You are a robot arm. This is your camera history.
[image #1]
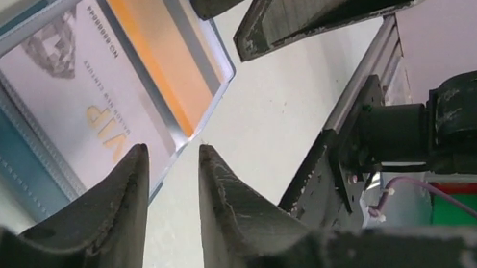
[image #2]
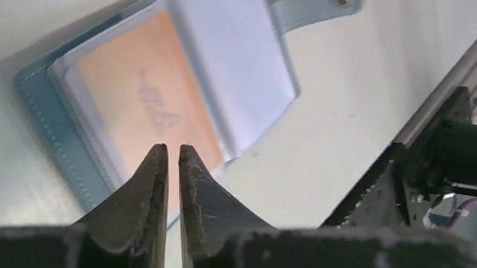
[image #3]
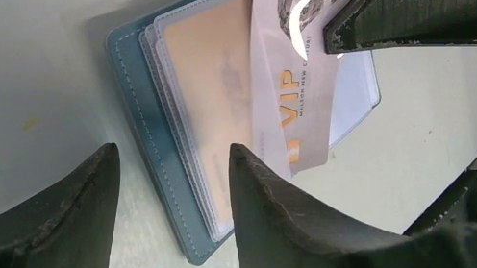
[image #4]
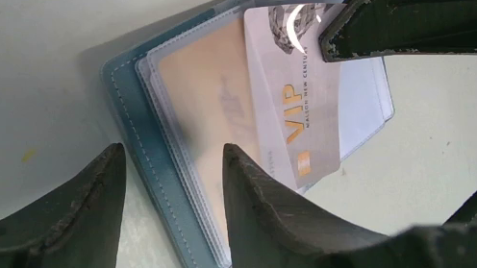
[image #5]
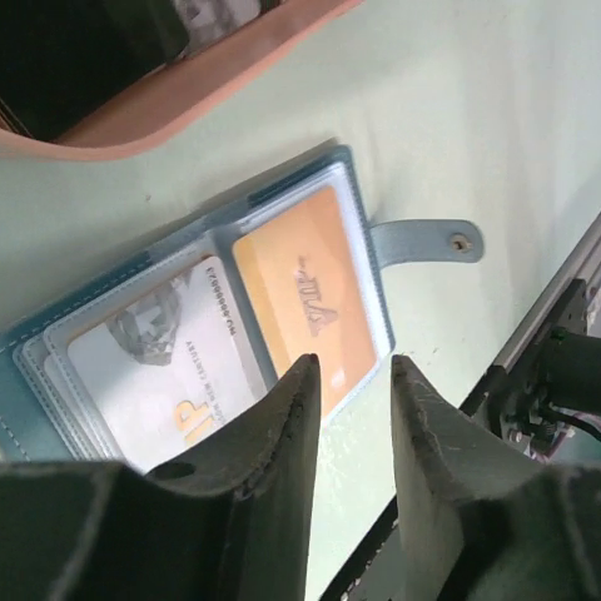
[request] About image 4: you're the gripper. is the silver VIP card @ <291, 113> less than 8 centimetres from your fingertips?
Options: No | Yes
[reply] Yes
